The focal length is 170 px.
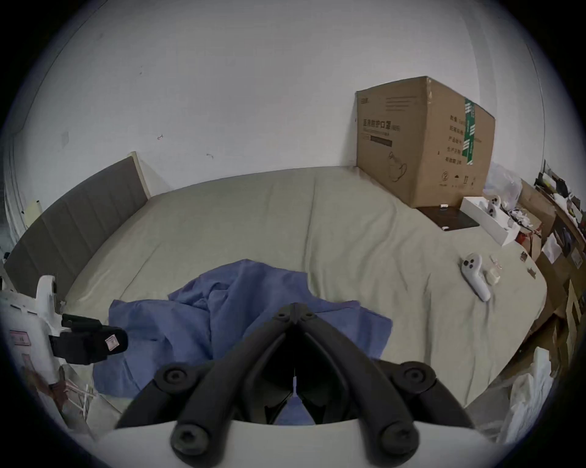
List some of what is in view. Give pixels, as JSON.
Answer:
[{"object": "white controller", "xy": [474, 275]}]

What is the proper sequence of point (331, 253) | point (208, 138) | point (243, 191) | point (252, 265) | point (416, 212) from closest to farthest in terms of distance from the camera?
1. point (252, 265)
2. point (331, 253)
3. point (416, 212)
4. point (243, 191)
5. point (208, 138)

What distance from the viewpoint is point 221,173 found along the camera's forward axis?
998mm

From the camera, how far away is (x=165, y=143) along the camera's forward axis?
32.28 inches

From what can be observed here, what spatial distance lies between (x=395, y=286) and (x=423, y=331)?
108 millimetres

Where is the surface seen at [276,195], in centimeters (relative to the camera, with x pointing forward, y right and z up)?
(68.8, -6.8, 15.8)

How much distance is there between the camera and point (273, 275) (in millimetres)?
314

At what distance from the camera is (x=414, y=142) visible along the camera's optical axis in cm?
46.0

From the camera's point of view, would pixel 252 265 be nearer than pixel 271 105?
Yes

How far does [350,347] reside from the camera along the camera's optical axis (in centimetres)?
6.2

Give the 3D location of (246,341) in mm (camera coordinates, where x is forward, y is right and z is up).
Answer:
(69, -21, -50)

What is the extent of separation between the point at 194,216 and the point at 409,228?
2.469 feet

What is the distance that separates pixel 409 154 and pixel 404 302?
54.3 cm

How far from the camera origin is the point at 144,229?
576 millimetres

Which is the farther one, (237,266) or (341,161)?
(341,161)

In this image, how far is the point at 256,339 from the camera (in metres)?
0.070

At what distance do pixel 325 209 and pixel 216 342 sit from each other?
1.577 feet

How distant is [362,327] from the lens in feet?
0.705
